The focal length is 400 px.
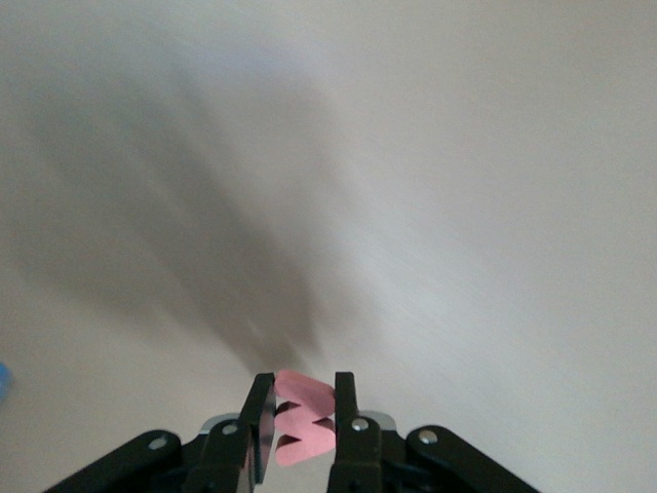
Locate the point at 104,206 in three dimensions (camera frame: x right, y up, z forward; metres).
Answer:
(-0.101, 0.018, 0.176)

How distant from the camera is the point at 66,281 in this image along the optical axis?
180mm

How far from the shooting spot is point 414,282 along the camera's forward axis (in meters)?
0.193

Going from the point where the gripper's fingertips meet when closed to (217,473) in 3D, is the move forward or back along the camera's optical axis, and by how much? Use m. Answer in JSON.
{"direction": "back", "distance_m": 0.074}

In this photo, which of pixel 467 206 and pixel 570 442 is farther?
pixel 570 442

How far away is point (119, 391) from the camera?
190 mm

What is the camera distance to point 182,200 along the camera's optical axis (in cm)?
17.8

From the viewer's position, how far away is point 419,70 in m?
0.178

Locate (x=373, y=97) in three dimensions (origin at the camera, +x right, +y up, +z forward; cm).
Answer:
(1.9, 6.8, 17.8)

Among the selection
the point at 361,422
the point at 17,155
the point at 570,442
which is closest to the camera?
the point at 361,422

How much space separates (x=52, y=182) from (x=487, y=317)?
21.2 cm

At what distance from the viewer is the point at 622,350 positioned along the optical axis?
20.8cm

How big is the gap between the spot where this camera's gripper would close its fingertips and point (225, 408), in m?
0.055

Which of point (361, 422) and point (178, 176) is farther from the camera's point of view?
point (178, 176)

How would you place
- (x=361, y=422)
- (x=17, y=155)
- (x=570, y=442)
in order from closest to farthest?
(x=361, y=422) → (x=17, y=155) → (x=570, y=442)

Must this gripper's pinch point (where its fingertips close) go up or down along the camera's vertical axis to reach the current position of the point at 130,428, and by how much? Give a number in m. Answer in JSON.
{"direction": "down", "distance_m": 0.029}

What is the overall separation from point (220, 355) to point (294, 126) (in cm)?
11.3

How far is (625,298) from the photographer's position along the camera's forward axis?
20.3 cm

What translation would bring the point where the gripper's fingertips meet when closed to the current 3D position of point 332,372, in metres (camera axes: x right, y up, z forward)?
(0.011, -0.002, 0.033)

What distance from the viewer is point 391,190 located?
18.5 centimetres

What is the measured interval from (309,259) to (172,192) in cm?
6.8

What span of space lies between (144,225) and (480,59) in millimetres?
170

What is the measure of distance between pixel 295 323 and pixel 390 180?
0.267 feet

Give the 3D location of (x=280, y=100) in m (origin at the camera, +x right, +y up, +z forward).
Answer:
(-0.022, 0.065, 0.175)

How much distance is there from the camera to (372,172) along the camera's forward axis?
0.183 m

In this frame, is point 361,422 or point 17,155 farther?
point 17,155

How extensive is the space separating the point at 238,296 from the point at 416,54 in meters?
0.136
